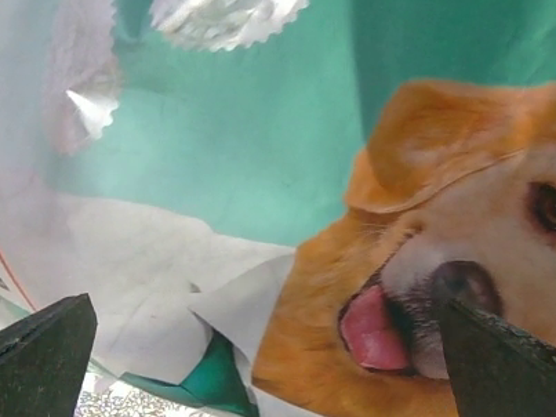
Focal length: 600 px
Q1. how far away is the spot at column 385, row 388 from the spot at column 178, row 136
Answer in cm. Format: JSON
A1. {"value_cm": 8.9}

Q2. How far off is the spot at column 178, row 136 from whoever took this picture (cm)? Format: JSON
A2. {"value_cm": 14.2}

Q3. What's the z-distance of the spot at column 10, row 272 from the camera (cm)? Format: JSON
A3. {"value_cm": 19.0}

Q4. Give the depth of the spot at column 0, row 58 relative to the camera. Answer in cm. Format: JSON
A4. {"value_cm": 16.4}

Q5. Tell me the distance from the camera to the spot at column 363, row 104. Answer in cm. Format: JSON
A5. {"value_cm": 14.1}

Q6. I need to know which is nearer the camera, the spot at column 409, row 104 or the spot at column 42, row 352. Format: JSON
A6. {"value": "spot at column 42, row 352"}

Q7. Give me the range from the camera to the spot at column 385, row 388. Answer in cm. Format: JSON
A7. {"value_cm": 16.5}

